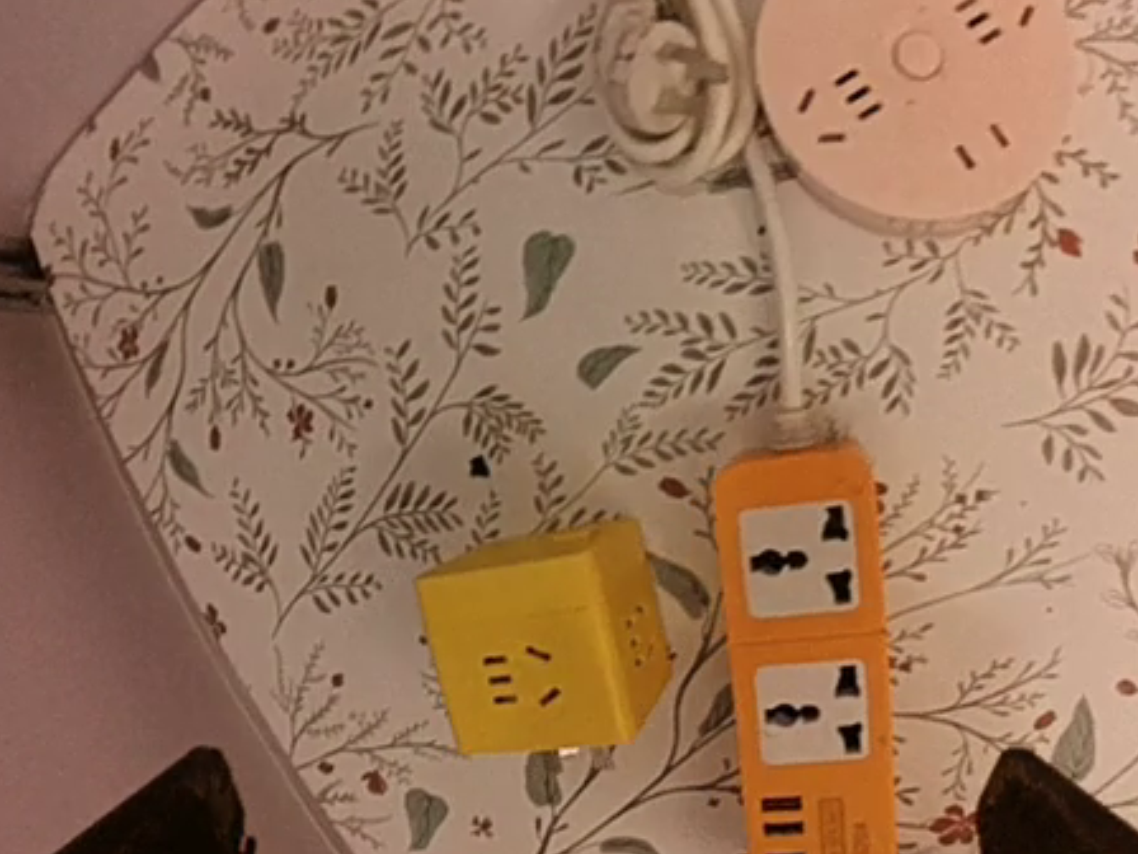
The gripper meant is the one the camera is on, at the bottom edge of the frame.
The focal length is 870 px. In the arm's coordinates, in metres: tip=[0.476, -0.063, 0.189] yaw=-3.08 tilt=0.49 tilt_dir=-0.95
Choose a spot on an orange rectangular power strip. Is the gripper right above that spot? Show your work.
Orange rectangular power strip: at (801, 697)
Spot straight below the gripper: (761, 533)
Error right in the picture ≈ 0.014 m
Error up in the picture ≈ -0.051 m
Picture right, in the arm's axes = (cos(yaw), sin(yaw)) = (cos(-3.08), sin(-3.08)) = (-0.998, -0.062)
Picture up, in the arm's axes = (-sin(yaw), cos(yaw)) = (0.062, -0.998)
Move = error right × picture right + error up × picture up = 0.014 × (-0.998, -0.062) + (-0.051) × (0.062, -0.998) = (-0.017, 0.050) m
Goal = tip + move = (0.476, -0.063) + (-0.017, 0.050) = (0.459, -0.013) m
Distance to move = √((-0.017)² + 0.050²) = 0.053 m
Lined up (within 0.02 m)? 0.053 ≥ 0.02, so no
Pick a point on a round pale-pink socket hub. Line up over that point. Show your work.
Round pale-pink socket hub: at (920, 69)
Spot straight below the gripper: (761, 533)
Error right in the picture ≈ 0.049 m
Error up in the picture ≈ 0.137 m
Picture right, in the arm's axes = (cos(yaw), sin(yaw)) = (cos(-3.08), sin(-3.08)) = (-0.998, -0.062)
Picture up, in the arm's axes = (-sin(yaw), cos(yaw)) = (0.062, -0.998)
Move = error right × picture right + error up × picture up = 0.049 × (-0.998, -0.062) + 0.137 × (0.062, -0.998) = (-0.040, -0.140) m
Goal = tip + move = (0.476, -0.063) + (-0.040, -0.140) = (0.436, -0.203) m
Distance to move = √((-0.040)² + (-0.140)²) = 0.146 m
Already lined up (within 0.02 m)? 0.146 ≥ 0.02, so no
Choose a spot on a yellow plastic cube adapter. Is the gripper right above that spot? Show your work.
Yellow plastic cube adapter: at (544, 639)
Spot straight below the gripper: (761, 533)
Error right in the picture ≈ -0.058 m
Error up in the picture ≈ -0.028 m
Picture right, in the arm's axes = (cos(yaw), sin(yaw)) = (cos(-3.08), sin(-3.08)) = (-0.998, -0.062)
Picture up, in the arm's axes = (-sin(yaw), cos(yaw)) = (0.062, -0.998)
Move = error right × picture right + error up × picture up = -0.058 × (-0.998, -0.062) + (-0.028) × (0.062, -0.998) = (0.056, 0.032) m
Goal = tip + move = (0.476, -0.063) + (0.056, 0.032) = (0.532, -0.031) m
Distance to move = √(0.056² + 0.032²) = 0.064 m
Lined up (within 0.02 m)? 0.064 ≥ 0.02, so no
